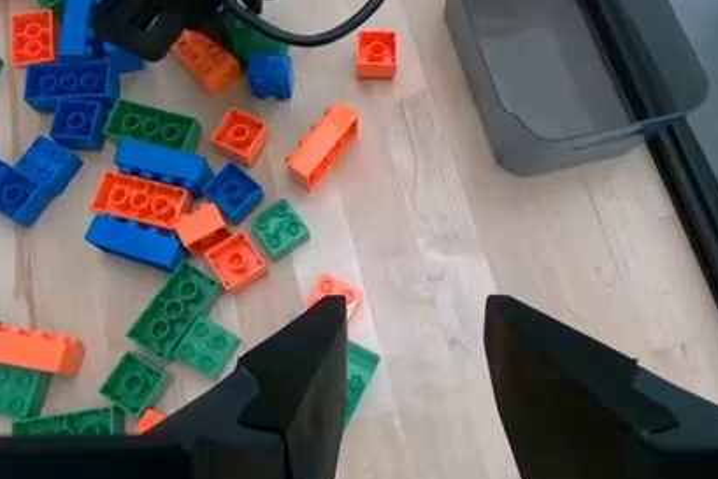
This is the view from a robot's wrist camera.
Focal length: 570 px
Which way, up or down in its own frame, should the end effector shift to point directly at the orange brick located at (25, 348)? down
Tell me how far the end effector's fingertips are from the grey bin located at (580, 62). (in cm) 44.4 cm
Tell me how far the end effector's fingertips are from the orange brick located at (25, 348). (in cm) 35.4 cm
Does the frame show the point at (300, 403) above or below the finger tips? below
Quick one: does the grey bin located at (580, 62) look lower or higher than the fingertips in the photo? higher
